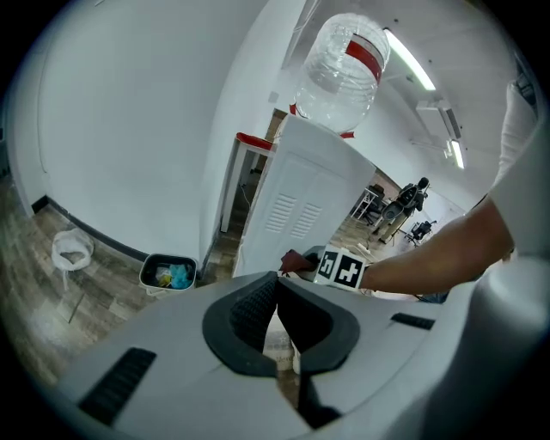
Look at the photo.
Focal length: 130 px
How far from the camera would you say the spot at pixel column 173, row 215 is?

I'd say 16.5 inches.

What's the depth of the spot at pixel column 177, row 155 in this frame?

12.3 inches, roughly.

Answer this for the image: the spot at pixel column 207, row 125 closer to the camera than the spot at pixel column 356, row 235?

Yes.

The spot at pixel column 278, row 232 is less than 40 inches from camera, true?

Yes.

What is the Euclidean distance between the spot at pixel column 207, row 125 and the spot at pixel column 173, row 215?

Somewhere around 13.5 inches.

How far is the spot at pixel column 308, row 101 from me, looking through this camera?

About 10.7 inches.

